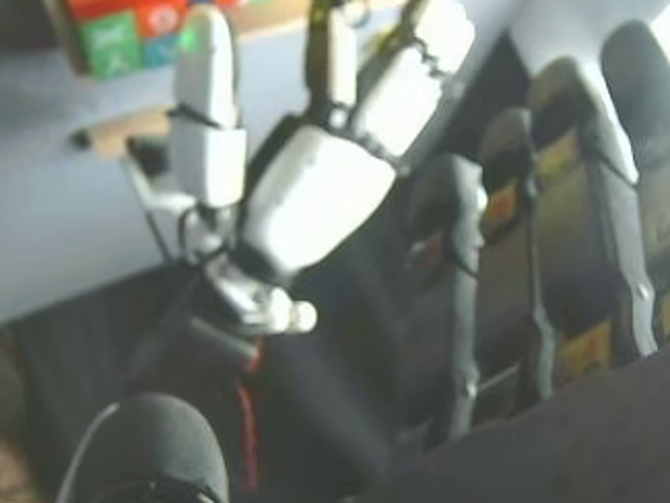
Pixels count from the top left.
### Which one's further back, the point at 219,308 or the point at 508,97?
point at 508,97

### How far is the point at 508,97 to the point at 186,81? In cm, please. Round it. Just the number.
54

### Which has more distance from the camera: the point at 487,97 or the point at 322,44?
point at 487,97

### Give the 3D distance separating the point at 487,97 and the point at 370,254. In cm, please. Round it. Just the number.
26

